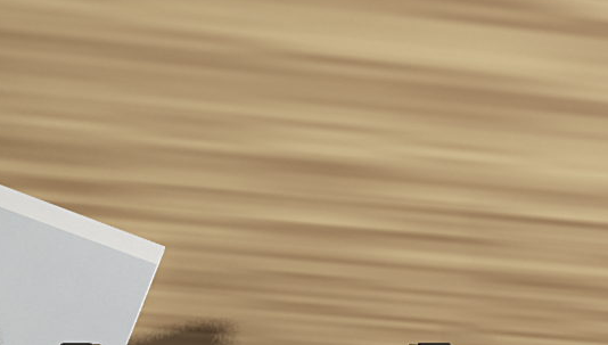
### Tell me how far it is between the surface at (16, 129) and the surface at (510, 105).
Approximately 11.3 cm

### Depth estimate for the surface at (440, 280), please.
Approximately 12.9 cm

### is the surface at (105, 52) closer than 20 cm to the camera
Yes

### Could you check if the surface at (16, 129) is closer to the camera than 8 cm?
No

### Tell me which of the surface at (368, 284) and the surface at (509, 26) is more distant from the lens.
The surface at (368, 284)

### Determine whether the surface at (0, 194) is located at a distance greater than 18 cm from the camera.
No

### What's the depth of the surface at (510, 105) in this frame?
Approximately 11.3 cm

